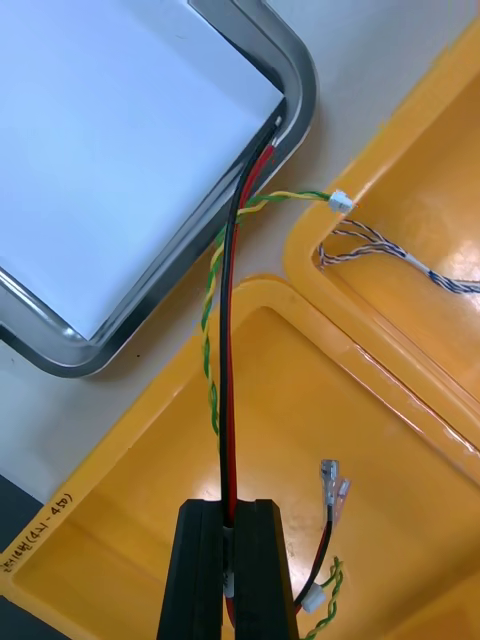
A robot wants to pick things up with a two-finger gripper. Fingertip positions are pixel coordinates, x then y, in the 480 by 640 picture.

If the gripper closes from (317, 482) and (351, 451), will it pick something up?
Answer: No

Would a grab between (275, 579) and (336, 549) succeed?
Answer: Yes

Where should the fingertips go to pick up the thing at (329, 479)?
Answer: [[297, 587], [336, 555]]

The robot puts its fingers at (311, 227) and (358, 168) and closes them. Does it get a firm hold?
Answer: Yes

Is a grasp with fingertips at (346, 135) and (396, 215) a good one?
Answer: No

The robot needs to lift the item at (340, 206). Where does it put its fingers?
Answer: [[317, 228], [355, 172]]

